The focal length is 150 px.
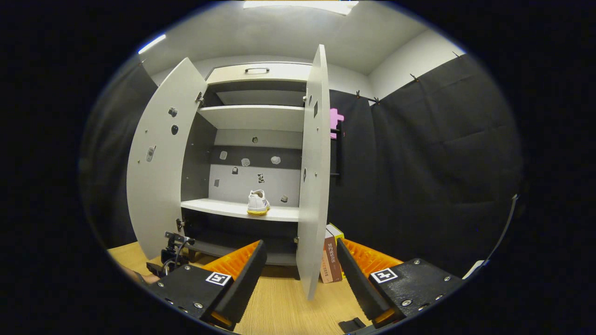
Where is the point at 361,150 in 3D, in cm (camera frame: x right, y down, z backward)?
(44.8, -17.2, -99.7)

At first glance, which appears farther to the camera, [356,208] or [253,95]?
[356,208]

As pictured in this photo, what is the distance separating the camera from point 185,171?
0.485 meters

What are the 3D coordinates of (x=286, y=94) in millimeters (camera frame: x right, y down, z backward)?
(-62, -441, -664)

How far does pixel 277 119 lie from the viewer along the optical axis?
26.30 inches

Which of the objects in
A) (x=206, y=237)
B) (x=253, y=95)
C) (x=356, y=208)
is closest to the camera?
(x=206, y=237)

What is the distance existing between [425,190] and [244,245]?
98.3cm

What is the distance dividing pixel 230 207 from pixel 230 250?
0.208m

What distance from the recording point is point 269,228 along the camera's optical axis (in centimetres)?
71.6

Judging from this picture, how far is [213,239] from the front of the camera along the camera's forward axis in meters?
0.524

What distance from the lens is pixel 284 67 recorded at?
0.534 metres

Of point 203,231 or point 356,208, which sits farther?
point 356,208

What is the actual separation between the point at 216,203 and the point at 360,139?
102.9cm

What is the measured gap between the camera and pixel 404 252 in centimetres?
60.5

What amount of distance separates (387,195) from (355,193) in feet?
0.766

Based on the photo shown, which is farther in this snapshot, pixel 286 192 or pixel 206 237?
pixel 286 192

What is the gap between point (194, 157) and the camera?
0.560 meters

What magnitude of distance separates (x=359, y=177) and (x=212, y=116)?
975 mm

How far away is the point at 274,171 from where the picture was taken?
78.4cm

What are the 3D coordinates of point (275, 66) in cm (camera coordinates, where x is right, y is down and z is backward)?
(-10.7, -55.5, -53.0)

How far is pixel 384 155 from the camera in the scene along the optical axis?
3.122 feet

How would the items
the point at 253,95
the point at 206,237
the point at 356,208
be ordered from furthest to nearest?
the point at 356,208, the point at 253,95, the point at 206,237

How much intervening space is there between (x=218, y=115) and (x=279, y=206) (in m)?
0.583
